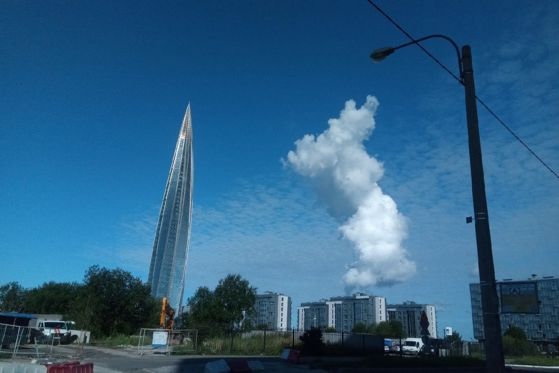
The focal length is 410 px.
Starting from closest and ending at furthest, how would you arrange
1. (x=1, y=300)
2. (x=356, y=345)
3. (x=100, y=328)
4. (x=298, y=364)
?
(x=298, y=364)
(x=356, y=345)
(x=100, y=328)
(x=1, y=300)

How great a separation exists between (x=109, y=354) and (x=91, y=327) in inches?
957

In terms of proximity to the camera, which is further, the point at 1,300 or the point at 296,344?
the point at 1,300

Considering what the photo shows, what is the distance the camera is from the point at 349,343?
1283 inches

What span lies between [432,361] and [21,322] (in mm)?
33154

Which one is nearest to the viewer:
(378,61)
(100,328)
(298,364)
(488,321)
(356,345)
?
(488,321)

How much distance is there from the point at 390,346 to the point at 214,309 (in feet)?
99.5

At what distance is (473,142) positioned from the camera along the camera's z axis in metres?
7.37

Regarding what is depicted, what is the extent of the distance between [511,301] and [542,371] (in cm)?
2018

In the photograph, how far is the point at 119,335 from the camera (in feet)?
157

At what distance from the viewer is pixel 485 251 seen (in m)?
6.65

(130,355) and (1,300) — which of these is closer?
(130,355)

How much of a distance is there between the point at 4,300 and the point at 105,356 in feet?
219

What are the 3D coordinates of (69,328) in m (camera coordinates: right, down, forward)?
(-20.84, 14.09, 41.16)

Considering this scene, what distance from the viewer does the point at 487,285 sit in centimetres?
657

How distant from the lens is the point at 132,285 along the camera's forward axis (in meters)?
59.2

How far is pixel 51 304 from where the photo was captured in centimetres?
7562

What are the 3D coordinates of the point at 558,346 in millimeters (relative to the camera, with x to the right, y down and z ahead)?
(47713, 27339, 70812)

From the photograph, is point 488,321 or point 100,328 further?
point 100,328

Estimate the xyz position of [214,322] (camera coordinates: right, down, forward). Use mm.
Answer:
(-9578, 19941, 60656)

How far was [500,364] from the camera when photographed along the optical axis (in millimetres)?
6266

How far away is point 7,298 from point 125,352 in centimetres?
6208

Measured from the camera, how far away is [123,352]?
30391mm
